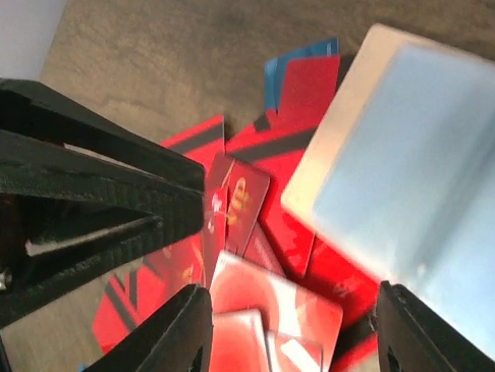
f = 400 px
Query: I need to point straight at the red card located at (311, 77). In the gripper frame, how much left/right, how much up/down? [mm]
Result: Right: 10 millimetres, up: 21 millimetres
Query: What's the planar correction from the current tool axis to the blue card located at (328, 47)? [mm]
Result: Right: 20 millimetres, up: 37 millimetres
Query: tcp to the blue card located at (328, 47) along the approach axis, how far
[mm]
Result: 160 millimetres
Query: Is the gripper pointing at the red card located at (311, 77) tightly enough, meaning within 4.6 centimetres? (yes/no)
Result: Yes
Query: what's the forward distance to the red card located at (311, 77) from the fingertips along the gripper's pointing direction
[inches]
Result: 6.0 inches
